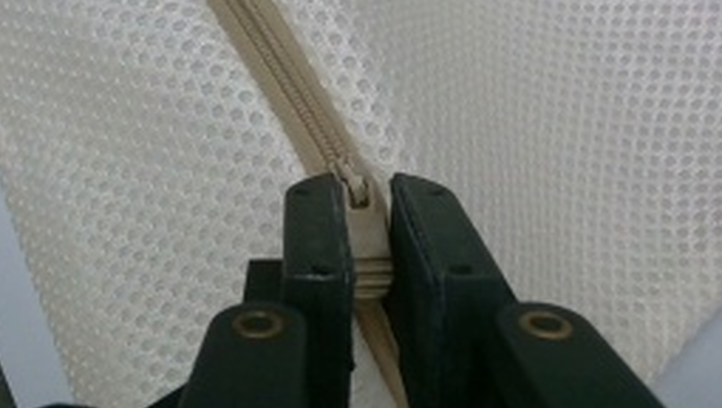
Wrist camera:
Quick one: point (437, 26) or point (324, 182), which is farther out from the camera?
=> point (437, 26)
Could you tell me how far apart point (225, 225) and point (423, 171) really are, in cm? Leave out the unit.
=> 3.7
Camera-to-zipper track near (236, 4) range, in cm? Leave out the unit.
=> 11.5
